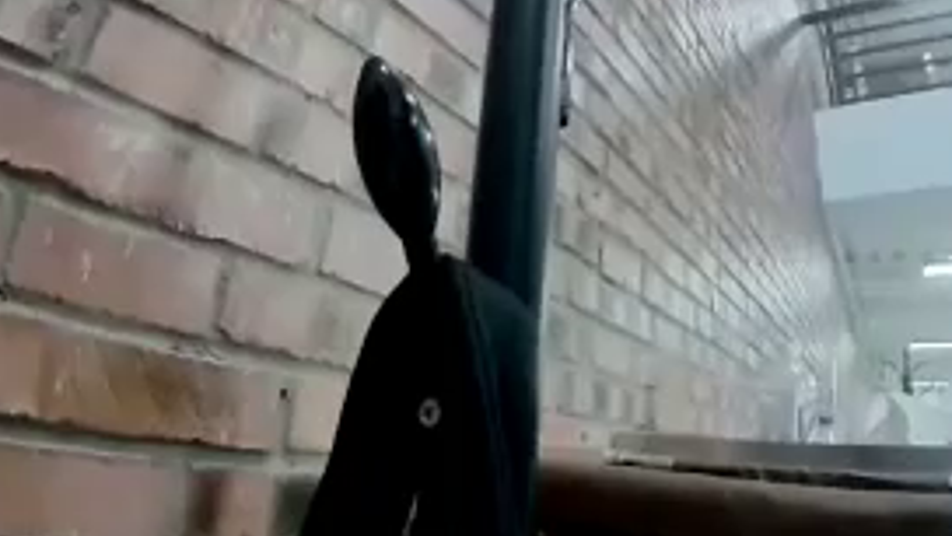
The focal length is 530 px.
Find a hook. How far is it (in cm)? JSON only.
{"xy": [393, 134], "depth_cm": 12.0}
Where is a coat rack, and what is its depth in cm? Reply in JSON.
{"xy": [523, 15], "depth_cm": 15.8}
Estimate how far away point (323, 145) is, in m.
0.363
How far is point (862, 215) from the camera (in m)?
3.131
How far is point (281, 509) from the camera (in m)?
0.326
